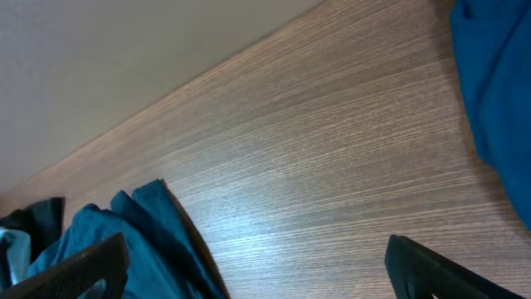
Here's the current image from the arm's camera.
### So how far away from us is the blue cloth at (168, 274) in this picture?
approximately 0.312 m

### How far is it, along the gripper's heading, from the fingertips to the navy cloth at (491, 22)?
approximately 0.148 m

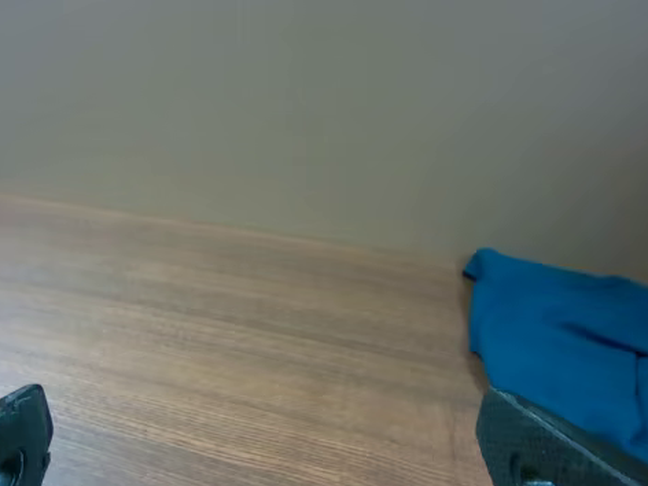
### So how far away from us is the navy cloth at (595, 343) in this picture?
approximately 0.405 m

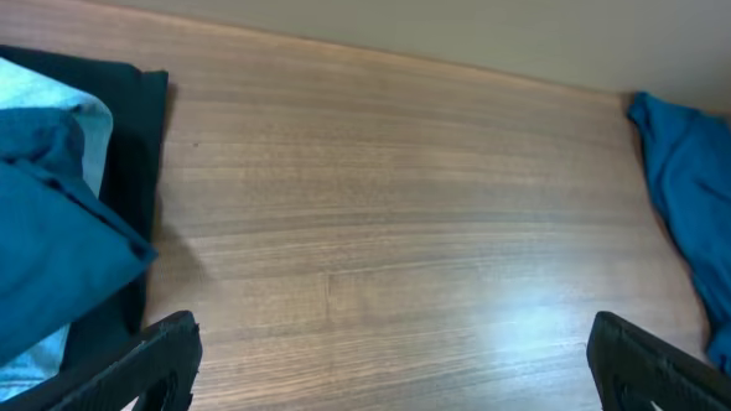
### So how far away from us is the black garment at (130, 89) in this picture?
approximately 0.358 m

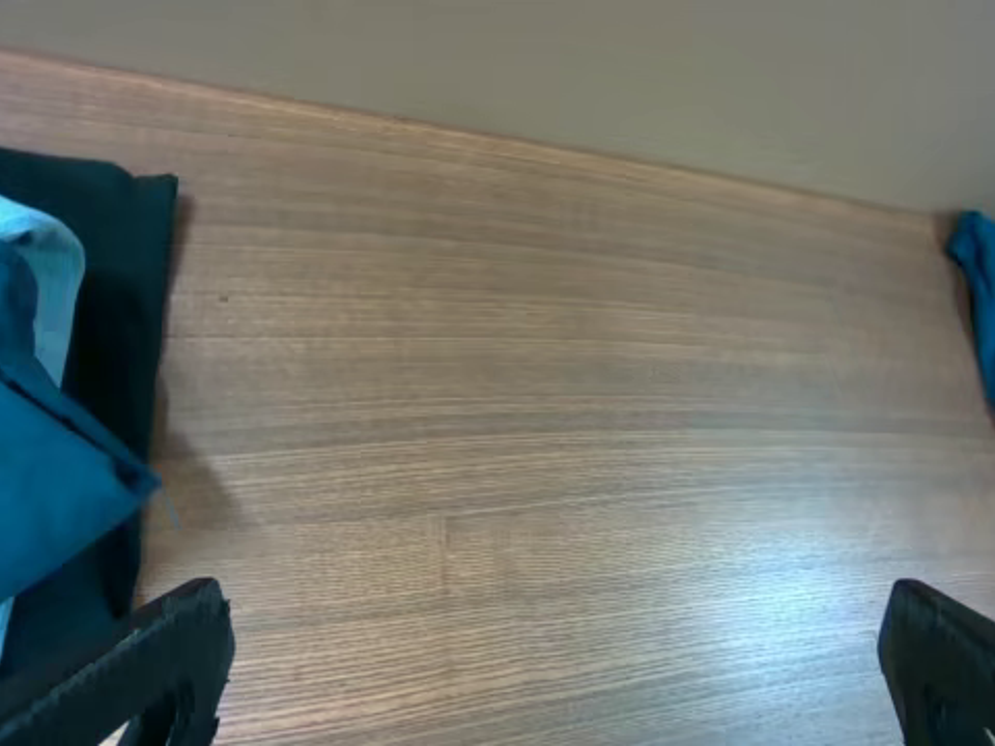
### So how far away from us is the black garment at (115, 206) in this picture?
approximately 0.358 m

